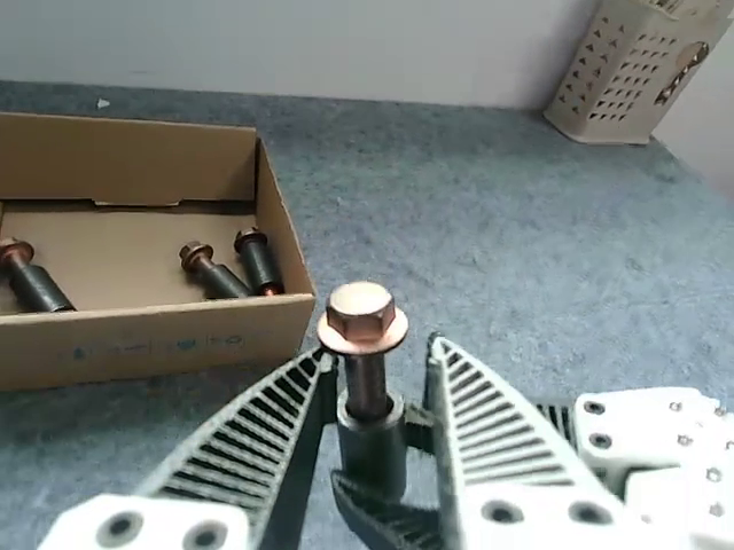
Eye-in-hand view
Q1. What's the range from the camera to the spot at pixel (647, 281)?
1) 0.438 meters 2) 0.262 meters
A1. 1) 0.438 meters

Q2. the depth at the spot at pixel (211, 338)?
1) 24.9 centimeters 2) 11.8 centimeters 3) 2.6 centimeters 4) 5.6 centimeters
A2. 1) 24.9 centimeters

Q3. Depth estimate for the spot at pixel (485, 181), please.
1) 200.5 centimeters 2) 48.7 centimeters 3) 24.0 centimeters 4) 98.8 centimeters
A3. 2) 48.7 centimeters

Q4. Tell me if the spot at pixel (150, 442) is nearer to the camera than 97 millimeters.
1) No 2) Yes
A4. 1) No

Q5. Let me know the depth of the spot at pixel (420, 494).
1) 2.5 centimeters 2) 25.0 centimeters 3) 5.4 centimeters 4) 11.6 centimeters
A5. 2) 25.0 centimeters

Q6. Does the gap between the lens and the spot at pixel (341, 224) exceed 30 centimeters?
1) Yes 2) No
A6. 1) Yes

